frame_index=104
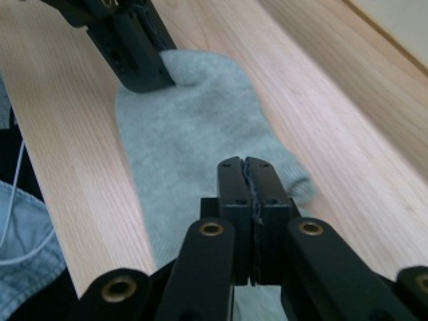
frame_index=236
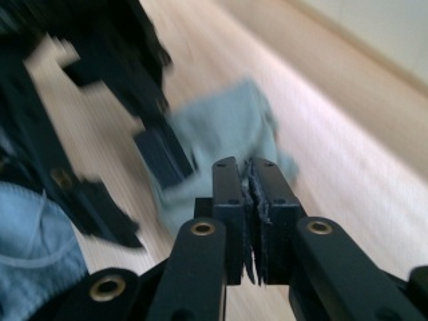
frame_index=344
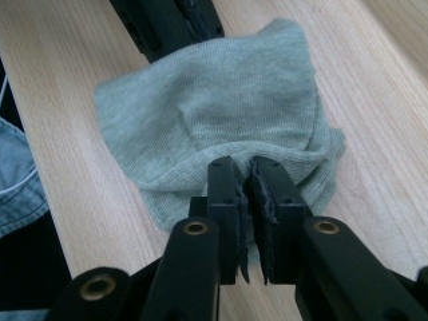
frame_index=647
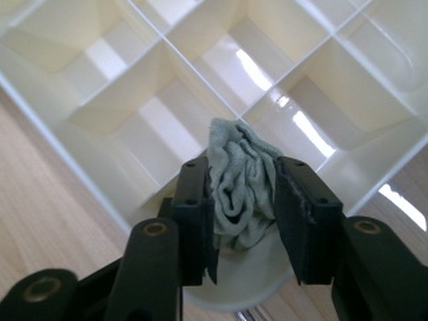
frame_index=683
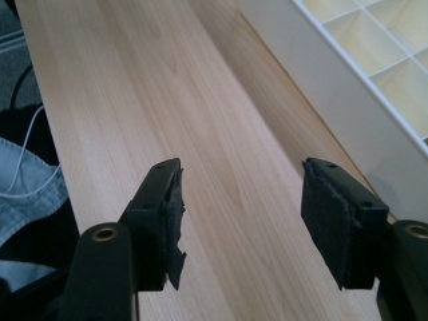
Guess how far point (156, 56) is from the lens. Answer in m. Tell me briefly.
The picture puts point (156, 56) at a depth of 0.288 metres.

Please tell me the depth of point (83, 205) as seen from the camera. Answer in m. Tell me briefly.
Point (83, 205) sits 0.231 metres from the camera.

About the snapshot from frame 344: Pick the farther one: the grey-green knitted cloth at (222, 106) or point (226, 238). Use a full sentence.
Of the grey-green knitted cloth at (222, 106) and point (226, 238), the more distant from the viewpoint is the grey-green knitted cloth at (222, 106).

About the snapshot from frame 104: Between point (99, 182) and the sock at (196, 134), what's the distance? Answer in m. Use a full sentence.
The actual distance between point (99, 182) and the sock at (196, 134) is close to 0.062 metres.

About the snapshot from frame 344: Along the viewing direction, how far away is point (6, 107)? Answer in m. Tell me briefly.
Along the camera's viewing axis, point (6, 107) is 0.223 metres out.

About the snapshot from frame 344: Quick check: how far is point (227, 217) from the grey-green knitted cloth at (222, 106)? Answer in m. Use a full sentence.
The segment joining point (227, 217) and the grey-green knitted cloth at (222, 106) has a length of 0.038 metres.

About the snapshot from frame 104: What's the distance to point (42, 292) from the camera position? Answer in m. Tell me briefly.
Point (42, 292) has a depth from the camera of 0.206 metres.

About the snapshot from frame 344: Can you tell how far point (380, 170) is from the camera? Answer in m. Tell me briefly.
Point (380, 170) is at a depth of 0.121 metres.

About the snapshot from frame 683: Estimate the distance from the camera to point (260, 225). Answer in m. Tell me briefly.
The depth of point (260, 225) is 0.218 metres.

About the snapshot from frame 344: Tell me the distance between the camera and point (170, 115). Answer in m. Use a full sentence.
Relative to the camera, point (170, 115) sits at a depth of 0.092 metres.

